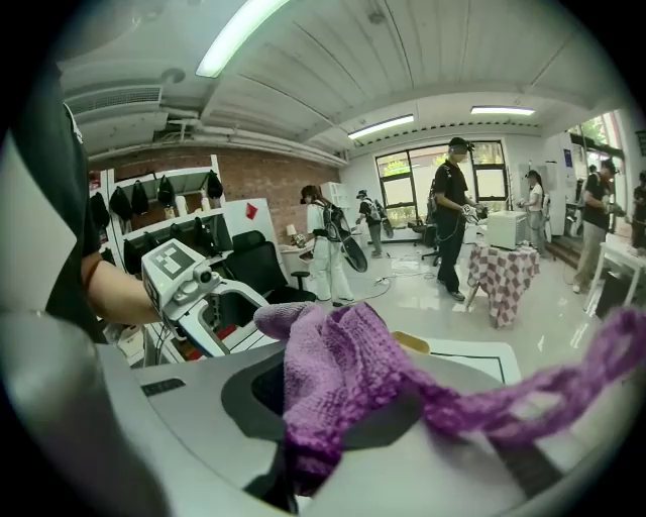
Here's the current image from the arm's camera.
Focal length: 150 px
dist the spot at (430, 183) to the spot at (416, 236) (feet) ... 5.2
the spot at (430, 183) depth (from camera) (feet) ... 11.4
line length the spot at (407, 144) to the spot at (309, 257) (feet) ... 13.4
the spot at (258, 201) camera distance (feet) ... 5.6
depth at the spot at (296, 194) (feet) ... 10.2
